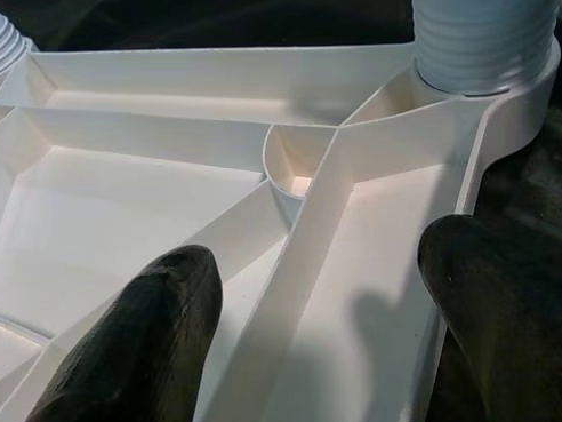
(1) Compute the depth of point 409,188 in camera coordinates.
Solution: The camera is 18.5 centimeters from point 409,188.
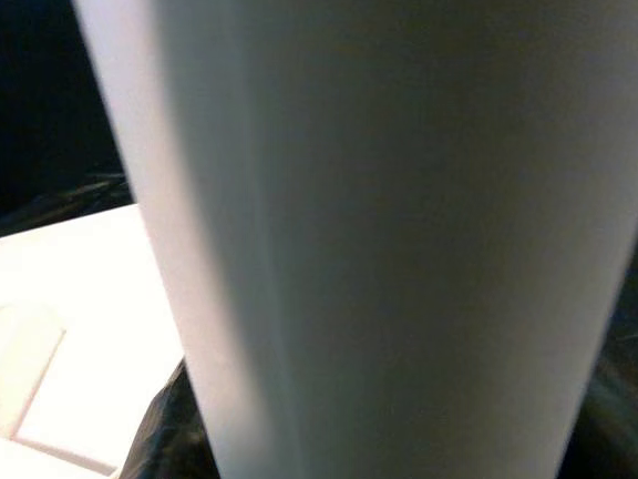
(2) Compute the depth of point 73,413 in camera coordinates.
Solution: The camera is 21.0 centimeters from point 73,413.
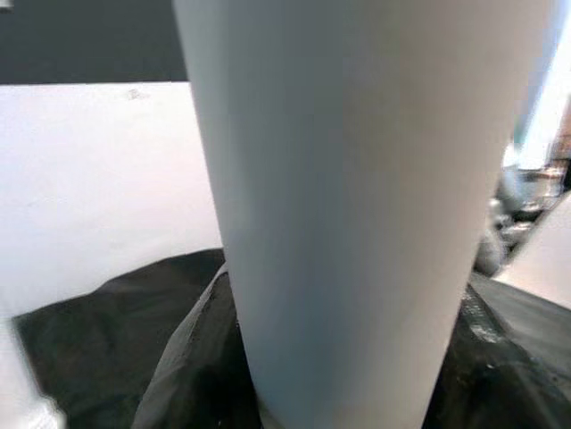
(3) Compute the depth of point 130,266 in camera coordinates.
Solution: The camera is 56.2 centimeters from point 130,266.
